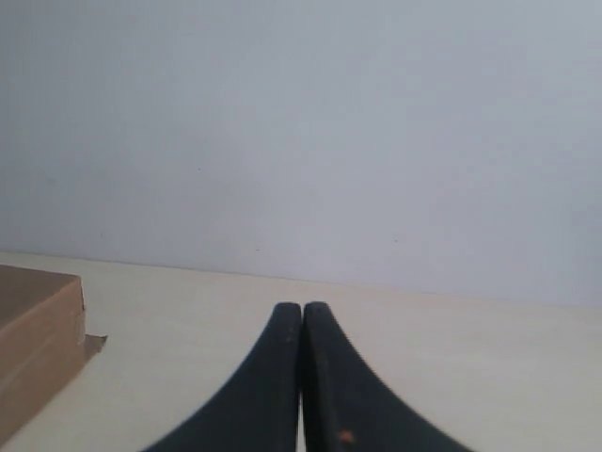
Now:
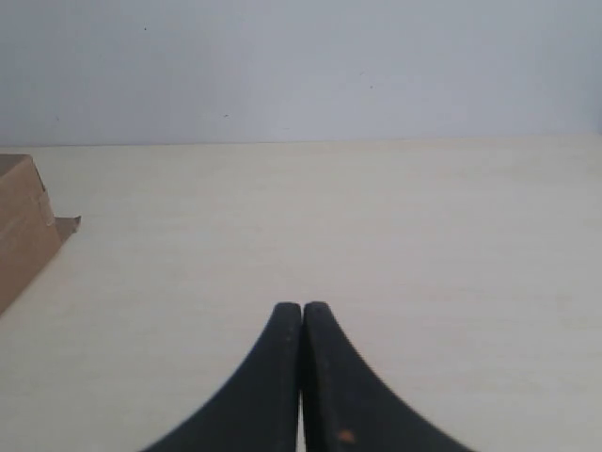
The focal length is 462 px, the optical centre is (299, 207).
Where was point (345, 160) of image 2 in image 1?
[366, 307]
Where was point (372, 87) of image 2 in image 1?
[396, 240]
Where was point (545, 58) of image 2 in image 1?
[561, 235]
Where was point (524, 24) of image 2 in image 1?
[541, 202]
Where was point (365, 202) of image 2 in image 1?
[384, 355]
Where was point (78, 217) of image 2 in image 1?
[105, 337]
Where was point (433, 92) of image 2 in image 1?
[454, 252]
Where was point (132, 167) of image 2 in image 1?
[162, 289]
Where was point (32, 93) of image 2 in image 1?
[86, 211]
